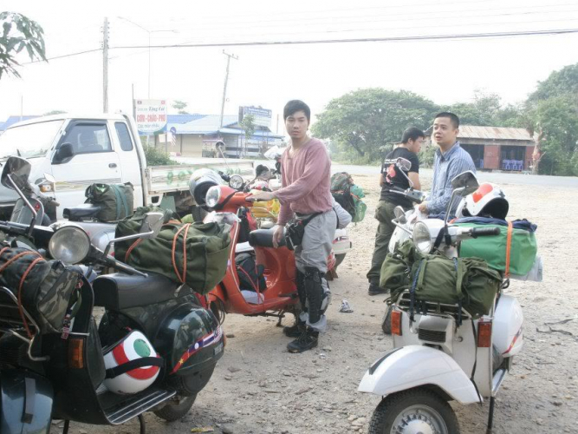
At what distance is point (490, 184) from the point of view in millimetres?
3204

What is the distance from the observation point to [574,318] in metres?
4.99

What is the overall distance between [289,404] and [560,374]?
1949 millimetres

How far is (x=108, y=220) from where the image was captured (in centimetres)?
507

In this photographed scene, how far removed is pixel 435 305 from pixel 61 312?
1.59m

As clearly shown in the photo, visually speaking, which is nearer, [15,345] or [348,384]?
[15,345]

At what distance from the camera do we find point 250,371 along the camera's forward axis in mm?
3873

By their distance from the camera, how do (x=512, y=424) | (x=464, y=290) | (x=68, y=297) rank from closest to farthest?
(x=68, y=297) < (x=464, y=290) < (x=512, y=424)

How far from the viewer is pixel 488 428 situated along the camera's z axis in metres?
2.92

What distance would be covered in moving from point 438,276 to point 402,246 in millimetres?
296

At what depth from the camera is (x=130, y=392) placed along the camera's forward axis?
2.43m

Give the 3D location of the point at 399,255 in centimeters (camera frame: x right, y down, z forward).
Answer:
(55, 19, 270)

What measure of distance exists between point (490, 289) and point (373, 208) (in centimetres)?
1155

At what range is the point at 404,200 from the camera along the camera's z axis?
570 centimetres

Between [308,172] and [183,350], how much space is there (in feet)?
5.76

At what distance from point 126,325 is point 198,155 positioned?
47593 mm

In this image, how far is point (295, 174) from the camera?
412 cm

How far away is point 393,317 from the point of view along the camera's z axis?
2.86 m

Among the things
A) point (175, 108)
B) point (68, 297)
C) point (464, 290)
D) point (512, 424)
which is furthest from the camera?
point (175, 108)

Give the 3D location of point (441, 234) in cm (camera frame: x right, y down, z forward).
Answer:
(77, 9, 275)

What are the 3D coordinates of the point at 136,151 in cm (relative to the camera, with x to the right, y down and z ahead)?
(-224, -96, 800)

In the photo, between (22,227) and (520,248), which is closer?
(22,227)

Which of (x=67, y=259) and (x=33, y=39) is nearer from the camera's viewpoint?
(x=67, y=259)
